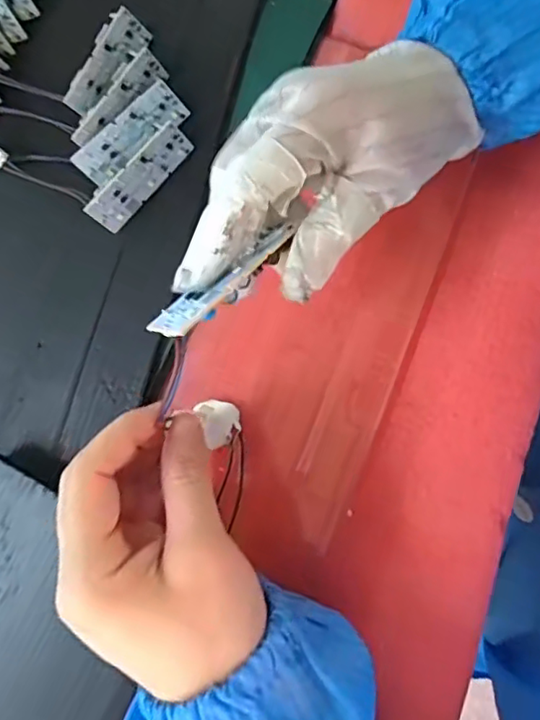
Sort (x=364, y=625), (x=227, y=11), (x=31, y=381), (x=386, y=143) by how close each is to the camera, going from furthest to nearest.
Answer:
1. (x=227, y=11)
2. (x=31, y=381)
3. (x=364, y=625)
4. (x=386, y=143)

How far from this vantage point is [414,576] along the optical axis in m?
0.287

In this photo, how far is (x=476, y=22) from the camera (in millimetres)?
209

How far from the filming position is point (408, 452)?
0.293m

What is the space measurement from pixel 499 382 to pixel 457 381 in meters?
0.022

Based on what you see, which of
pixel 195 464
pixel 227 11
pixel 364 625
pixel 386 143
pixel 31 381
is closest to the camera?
pixel 386 143

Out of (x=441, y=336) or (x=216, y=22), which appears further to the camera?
(x=216, y=22)

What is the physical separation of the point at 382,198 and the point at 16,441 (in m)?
0.223

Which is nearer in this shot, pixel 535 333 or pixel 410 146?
pixel 410 146

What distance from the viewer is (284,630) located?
0.240m

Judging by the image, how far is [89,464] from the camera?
227 mm

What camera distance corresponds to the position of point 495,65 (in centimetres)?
21.1

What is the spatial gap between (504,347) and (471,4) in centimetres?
17.0

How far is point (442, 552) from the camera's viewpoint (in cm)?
28.8

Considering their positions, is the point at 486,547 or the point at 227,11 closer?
the point at 486,547

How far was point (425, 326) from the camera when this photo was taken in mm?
297

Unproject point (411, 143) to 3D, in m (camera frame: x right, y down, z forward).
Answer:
(0.056, -0.086, 0.205)

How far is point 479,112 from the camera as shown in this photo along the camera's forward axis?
0.221 m

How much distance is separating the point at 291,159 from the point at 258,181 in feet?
0.048

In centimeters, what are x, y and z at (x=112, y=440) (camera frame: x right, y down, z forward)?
(-5.7, 2.7, 23.3)

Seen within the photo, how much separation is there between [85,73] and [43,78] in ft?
0.204

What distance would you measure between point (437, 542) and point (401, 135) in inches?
7.79

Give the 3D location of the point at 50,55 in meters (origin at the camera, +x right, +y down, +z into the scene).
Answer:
(-0.137, -0.195, 0.349)
